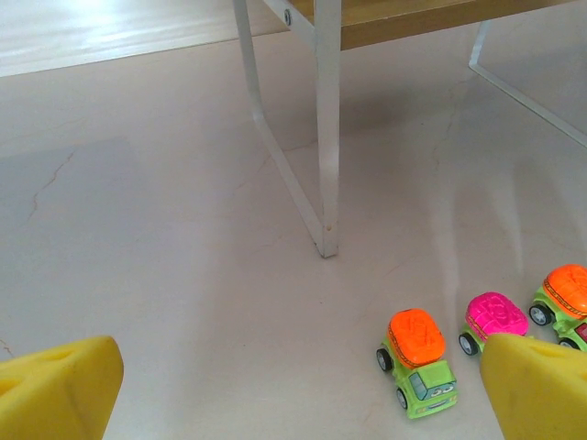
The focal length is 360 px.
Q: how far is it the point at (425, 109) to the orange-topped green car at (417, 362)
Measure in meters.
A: About 0.299 m
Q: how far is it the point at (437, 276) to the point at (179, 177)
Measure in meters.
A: About 0.241 m
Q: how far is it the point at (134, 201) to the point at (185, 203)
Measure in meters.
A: About 0.048 m
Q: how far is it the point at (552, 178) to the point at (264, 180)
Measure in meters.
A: About 0.256 m
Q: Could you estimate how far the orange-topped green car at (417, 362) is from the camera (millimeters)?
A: About 185 mm
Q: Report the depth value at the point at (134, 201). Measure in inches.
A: About 12.7 in
